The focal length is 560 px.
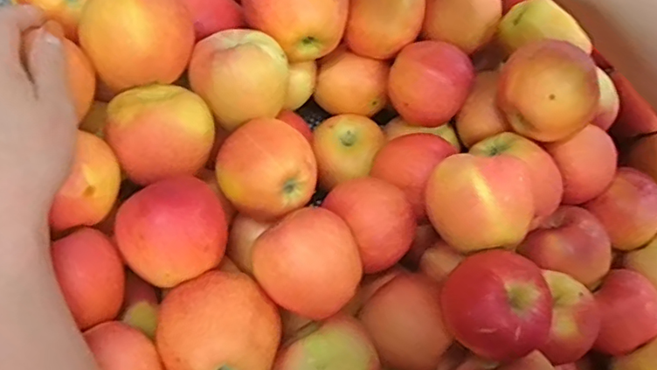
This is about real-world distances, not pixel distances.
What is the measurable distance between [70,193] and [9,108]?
0.201 ft

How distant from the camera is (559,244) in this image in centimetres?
43.2

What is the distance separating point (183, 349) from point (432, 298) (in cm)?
17.0

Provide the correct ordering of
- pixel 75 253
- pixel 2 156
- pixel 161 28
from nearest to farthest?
pixel 2 156
pixel 75 253
pixel 161 28

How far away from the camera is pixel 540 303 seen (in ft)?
1.130

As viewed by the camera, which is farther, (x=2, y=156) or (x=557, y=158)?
(x=557, y=158)

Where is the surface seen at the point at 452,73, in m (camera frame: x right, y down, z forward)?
(0.097, -0.087, 0.439)

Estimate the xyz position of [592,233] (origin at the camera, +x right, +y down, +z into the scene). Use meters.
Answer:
(0.209, 0.039, 0.441)

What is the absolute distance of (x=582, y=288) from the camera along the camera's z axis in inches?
15.79

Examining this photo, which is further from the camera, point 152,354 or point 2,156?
point 152,354

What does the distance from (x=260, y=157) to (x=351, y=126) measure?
0.427 ft

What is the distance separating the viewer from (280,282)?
1.102 feet

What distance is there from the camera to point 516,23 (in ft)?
1.536

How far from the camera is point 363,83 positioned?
481mm

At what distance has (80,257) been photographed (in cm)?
32.1

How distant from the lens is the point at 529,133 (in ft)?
1.405

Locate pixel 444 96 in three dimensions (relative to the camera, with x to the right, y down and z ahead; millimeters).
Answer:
(90, -69, 438)

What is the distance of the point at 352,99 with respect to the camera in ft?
1.592

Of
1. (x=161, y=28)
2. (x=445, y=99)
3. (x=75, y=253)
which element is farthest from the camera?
(x=445, y=99)

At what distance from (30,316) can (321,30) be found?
27.4cm

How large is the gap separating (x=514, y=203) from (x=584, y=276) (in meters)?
0.130

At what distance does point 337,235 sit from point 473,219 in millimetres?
88

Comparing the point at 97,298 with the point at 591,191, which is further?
the point at 591,191
